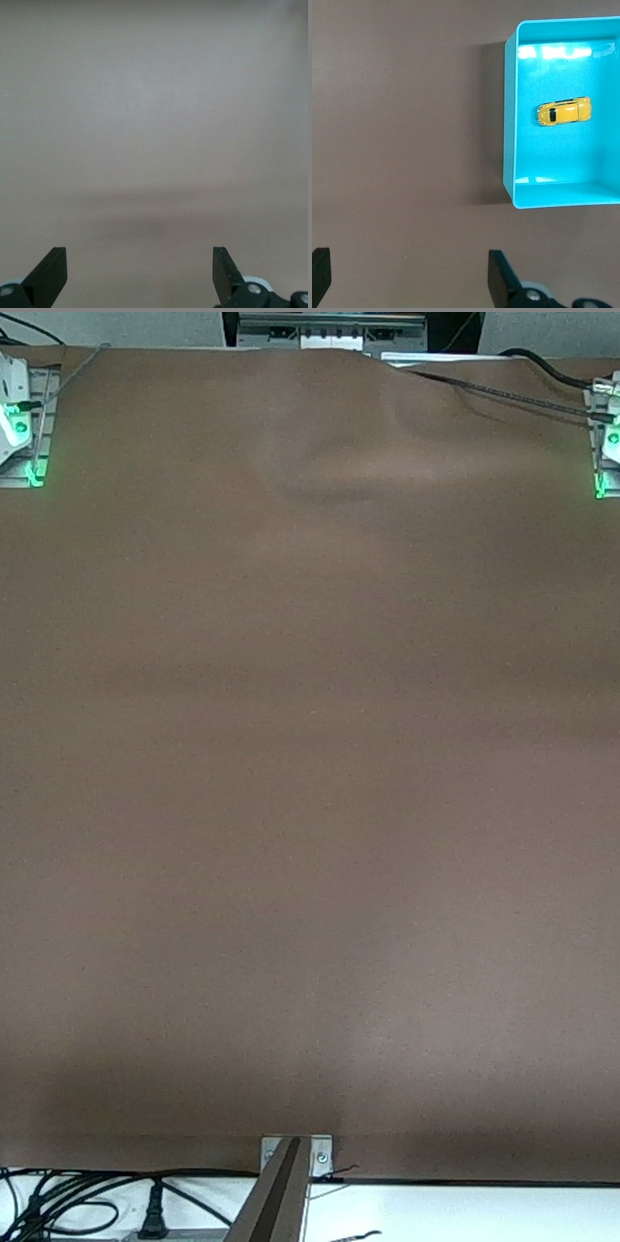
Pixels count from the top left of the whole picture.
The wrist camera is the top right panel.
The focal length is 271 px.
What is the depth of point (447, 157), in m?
0.574
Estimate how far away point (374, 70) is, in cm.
53.5
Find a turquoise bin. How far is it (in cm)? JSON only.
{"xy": [509, 129], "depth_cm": 48.9}
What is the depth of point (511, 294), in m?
0.111
